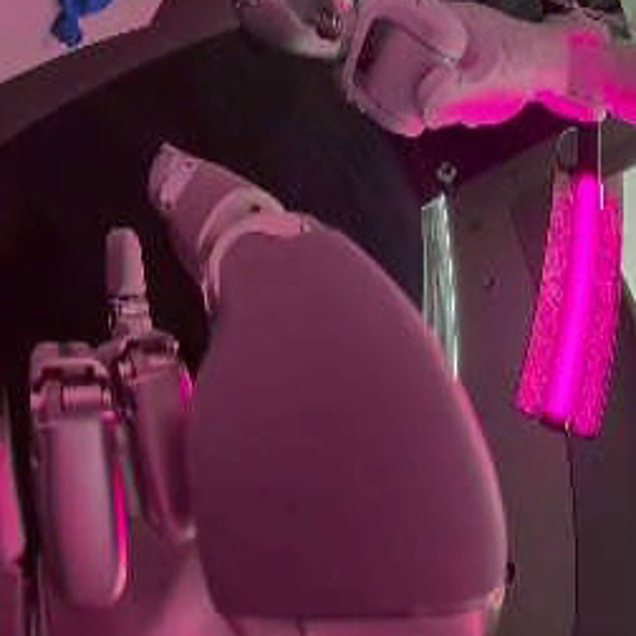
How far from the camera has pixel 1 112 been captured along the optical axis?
0.647ft

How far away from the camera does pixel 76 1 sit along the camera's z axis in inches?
6.02

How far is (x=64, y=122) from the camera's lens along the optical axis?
28.6 centimetres

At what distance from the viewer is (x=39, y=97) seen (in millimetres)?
245

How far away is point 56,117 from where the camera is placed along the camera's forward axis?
27.6cm

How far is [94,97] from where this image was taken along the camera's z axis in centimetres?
32.4

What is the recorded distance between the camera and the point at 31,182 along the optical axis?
252 mm

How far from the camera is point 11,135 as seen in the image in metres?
0.23

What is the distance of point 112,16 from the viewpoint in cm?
22.8
